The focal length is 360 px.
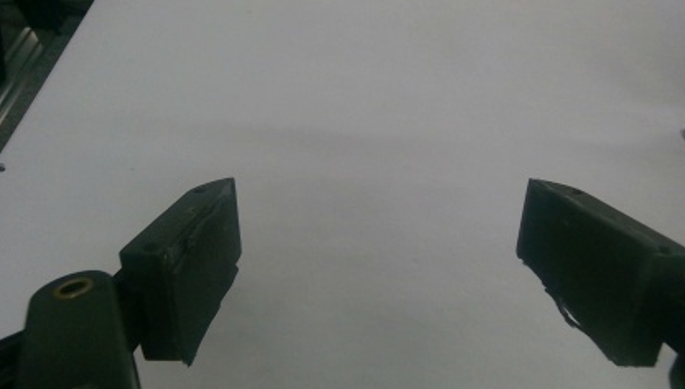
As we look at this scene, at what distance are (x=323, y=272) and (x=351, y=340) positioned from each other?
0.03m

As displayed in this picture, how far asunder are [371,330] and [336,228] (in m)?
0.04

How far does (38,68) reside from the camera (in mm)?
919

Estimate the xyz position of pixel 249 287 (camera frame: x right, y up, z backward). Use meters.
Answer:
(-0.032, -0.032, -0.123)

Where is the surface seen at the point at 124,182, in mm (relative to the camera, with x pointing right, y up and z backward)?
(-84, 5, -137)

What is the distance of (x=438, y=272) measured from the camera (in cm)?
13.7

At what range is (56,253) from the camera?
4.68 inches

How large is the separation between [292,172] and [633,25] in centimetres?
30.8

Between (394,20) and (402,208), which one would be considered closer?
(402,208)

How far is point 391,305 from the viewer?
0.13 metres

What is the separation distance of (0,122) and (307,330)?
1063 mm

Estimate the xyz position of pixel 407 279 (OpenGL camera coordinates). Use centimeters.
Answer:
(2.4, -3.2, -13.4)

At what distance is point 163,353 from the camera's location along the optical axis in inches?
2.71

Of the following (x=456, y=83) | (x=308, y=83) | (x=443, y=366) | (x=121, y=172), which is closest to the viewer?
(x=443, y=366)

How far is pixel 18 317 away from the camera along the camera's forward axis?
0.10 meters

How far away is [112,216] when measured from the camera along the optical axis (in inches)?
5.08

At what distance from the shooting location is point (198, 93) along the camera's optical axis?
16.8cm

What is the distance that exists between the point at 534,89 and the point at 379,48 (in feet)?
0.32

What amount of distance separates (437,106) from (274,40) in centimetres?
9.7

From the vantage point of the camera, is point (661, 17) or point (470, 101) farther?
point (661, 17)

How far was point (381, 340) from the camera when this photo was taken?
0.394 ft

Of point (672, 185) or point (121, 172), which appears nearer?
point (121, 172)

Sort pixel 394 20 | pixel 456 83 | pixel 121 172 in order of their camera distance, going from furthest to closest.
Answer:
1. pixel 394 20
2. pixel 456 83
3. pixel 121 172
